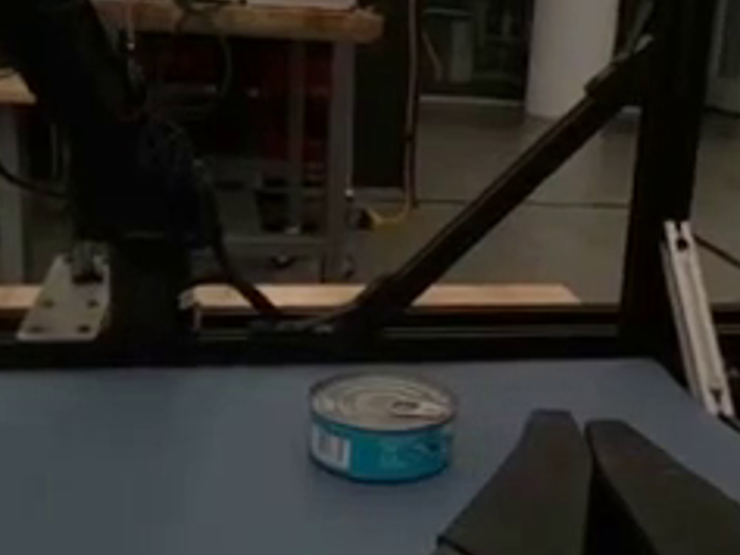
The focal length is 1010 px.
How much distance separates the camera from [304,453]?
58.8 centimetres

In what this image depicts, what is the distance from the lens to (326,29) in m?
2.506

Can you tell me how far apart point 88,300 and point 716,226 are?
11.045ft

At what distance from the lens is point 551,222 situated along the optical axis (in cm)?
384.0

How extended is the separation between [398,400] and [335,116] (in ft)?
7.753

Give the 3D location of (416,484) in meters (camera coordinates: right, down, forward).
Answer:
(0.027, 0.114, 0.554)

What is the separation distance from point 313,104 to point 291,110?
127 mm

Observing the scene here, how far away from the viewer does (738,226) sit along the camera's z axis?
376.2 centimetres

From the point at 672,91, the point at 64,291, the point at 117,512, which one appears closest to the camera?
the point at 117,512

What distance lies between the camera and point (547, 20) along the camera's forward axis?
5.166m

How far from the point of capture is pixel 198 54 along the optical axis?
3381mm

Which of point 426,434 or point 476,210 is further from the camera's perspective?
point 476,210

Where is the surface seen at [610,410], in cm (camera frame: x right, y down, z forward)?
(16.0, 8.8, 65.7)

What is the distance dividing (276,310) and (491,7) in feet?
15.289

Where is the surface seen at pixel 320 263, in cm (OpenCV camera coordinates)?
(-14.5, -4.2, 317.8)

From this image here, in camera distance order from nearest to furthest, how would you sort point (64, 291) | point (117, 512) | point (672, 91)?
1. point (117, 512)
2. point (672, 91)
3. point (64, 291)

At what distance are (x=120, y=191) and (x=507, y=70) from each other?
4765 mm

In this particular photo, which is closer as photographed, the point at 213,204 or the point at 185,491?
the point at 185,491

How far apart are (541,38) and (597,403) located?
4.760 m

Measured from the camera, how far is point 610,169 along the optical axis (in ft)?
14.505

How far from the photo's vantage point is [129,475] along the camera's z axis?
55.9 cm

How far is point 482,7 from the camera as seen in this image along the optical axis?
202.55 inches

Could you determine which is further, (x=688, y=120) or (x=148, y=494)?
(x=688, y=120)
